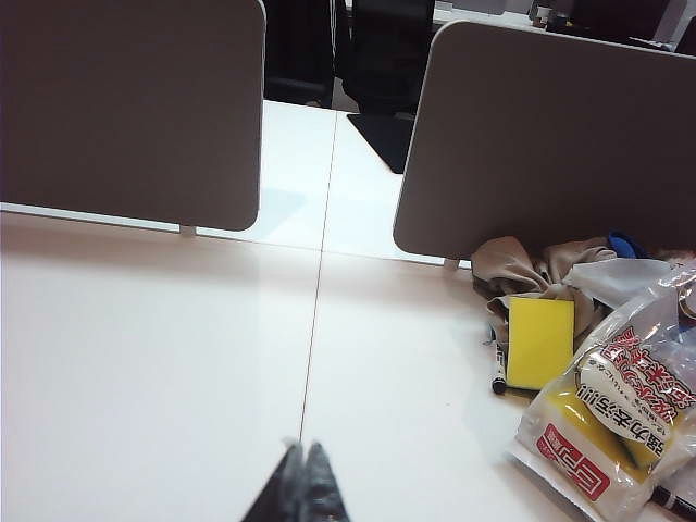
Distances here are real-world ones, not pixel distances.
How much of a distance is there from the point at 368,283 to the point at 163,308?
277mm

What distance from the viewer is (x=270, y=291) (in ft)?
2.184

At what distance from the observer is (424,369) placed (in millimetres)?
585

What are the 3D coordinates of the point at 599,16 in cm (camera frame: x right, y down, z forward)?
(101.3, -100.1, 204.7)

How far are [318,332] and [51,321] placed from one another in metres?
0.302

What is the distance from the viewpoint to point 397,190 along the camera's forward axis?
1.007m

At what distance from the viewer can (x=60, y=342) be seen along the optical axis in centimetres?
53.6

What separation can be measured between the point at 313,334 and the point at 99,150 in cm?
37.6

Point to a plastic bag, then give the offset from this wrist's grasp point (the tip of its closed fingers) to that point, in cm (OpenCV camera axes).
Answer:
(613,419), offset (23.9, 10.5, 34.6)

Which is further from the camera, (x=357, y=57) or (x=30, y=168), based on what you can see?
(x=357, y=57)

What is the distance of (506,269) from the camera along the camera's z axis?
0.667m

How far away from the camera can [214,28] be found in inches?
22.61

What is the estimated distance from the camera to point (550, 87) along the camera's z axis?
0.606m

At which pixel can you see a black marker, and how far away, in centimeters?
[500, 369], 58.5 centimeters

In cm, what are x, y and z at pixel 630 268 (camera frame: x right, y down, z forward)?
(30.3, 0.9, 54.5)

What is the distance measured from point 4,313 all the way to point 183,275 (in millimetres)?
200

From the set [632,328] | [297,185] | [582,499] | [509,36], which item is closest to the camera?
[582,499]

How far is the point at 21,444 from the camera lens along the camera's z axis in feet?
1.416

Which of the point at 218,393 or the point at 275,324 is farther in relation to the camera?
the point at 275,324
